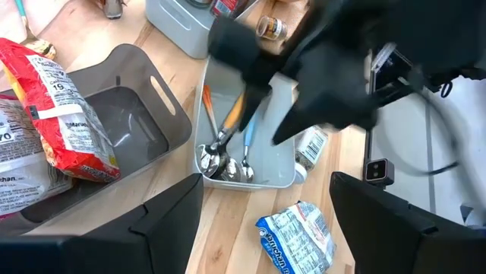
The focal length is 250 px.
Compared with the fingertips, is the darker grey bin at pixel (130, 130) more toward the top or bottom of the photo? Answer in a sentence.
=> The darker grey bin at pixel (130, 130) is closer to the top edge than the fingertips.
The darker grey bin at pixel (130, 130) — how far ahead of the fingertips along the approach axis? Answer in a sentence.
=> In the pointing direction, the distance still to close between the jaws and the darker grey bin at pixel (130, 130) is 0.22 meters.
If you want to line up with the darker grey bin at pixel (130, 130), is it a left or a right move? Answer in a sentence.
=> In this image, the darker grey bin at pixel (130, 130) sits on the gripper's left.
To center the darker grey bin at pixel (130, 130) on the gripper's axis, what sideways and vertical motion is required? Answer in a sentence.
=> In the gripper's own frame, pointing the fingers straight at the darker grey bin at pixel (130, 130) calls for a shift of 0.17 meters left and 0.05 meters down.
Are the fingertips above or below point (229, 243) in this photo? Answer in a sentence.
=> In the photo, the fingertips are above point (229, 243).
